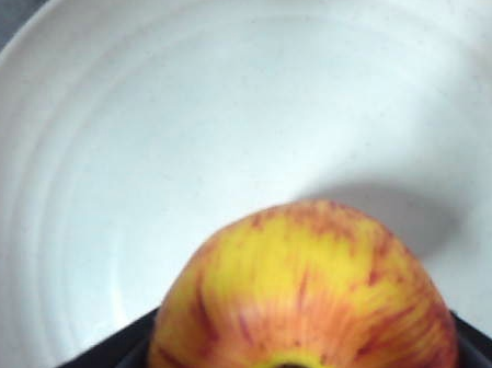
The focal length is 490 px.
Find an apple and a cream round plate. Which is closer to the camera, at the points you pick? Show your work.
Apple: pixel (305, 329), depth ≈ 8.6 cm
Cream round plate: pixel (178, 98), depth ≈ 15.8 cm
Depths: 8.6 < 15.8
Closer to the camera: apple
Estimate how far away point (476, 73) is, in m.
0.14
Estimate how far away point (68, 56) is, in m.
0.14
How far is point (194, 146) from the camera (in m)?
0.16
